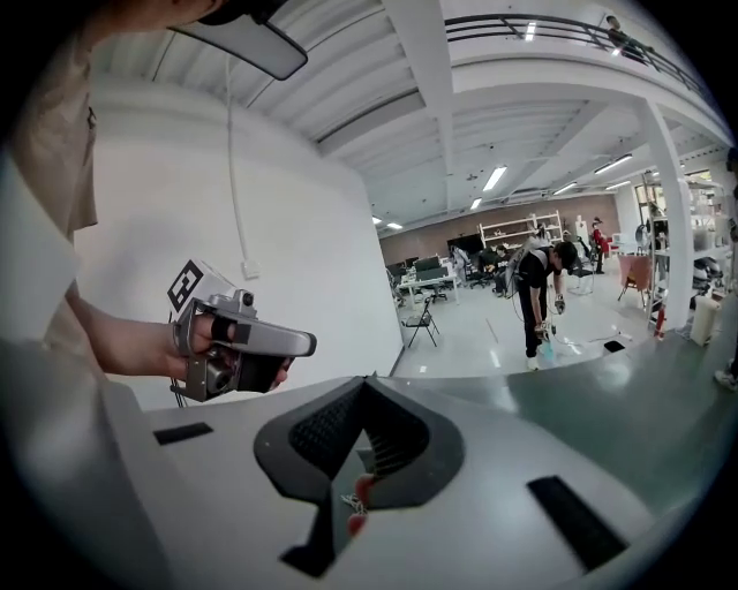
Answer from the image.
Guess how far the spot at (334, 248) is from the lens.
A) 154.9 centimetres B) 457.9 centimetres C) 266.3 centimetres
A)
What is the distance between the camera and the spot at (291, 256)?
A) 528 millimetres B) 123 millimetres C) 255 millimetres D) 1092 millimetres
D)
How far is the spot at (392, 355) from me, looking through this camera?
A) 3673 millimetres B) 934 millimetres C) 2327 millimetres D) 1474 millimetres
C)
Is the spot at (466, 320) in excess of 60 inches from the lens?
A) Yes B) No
A)
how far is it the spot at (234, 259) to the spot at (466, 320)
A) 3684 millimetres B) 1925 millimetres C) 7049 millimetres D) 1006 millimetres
A)
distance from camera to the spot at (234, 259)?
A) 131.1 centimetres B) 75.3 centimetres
B)
